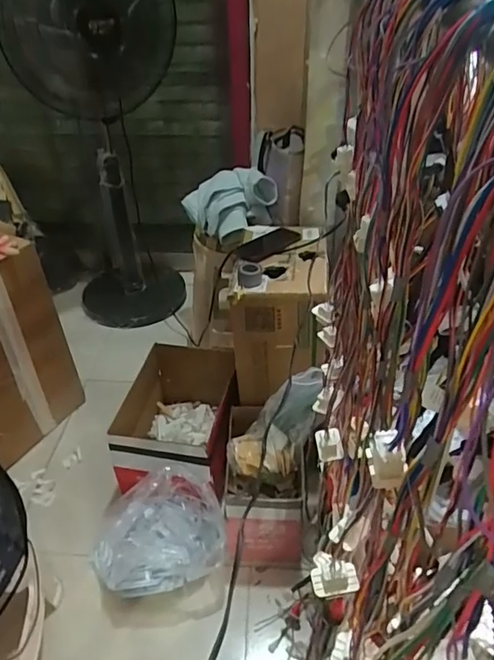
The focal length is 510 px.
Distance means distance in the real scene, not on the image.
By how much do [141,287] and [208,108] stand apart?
1046mm

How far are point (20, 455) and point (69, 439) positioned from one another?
14.5 centimetres

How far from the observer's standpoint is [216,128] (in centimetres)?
267.7

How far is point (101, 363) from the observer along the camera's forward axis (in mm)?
1935

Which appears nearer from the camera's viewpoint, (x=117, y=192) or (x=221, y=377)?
(x=221, y=377)

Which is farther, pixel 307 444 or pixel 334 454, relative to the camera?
pixel 307 444

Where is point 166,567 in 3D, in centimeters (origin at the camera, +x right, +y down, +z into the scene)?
(-17.7, 52.0, 111.2)

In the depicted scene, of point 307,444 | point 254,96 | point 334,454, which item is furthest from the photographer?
point 254,96

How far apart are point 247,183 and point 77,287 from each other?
1023 millimetres

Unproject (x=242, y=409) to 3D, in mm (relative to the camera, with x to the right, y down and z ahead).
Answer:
(-11, 204, 1294)

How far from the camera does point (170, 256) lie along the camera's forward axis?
7.877 feet

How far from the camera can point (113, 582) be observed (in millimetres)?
1130

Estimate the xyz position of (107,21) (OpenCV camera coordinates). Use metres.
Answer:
(-0.489, -1.081, 1.777)

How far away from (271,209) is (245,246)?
25.7 cm

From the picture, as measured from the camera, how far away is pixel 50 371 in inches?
60.66

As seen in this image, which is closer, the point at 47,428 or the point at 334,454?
the point at 334,454

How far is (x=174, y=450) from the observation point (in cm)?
117.7

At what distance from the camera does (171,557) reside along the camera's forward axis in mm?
1108

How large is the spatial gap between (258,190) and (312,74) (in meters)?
0.363

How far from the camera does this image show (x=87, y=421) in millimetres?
1640

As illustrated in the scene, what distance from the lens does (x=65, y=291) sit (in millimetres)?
2214

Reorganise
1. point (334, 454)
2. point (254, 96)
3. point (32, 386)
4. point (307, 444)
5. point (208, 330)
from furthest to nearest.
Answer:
1. point (254, 96)
2. point (208, 330)
3. point (32, 386)
4. point (307, 444)
5. point (334, 454)

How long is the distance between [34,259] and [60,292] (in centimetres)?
94.9
